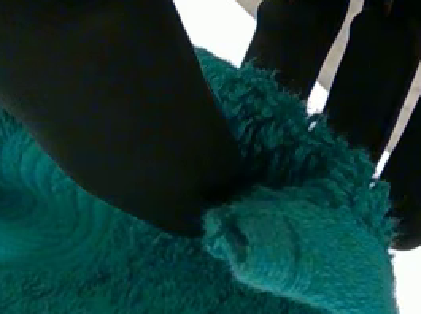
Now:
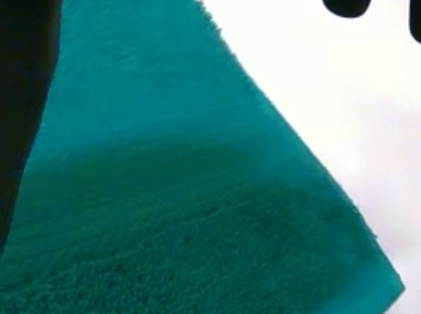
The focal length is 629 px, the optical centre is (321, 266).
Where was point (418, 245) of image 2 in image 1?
out of view
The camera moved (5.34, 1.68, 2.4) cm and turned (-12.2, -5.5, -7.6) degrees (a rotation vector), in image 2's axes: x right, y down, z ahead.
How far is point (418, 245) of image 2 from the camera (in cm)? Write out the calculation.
Match in image 1: out of view, so can't triangulate
Depth ≈ 33.1 cm
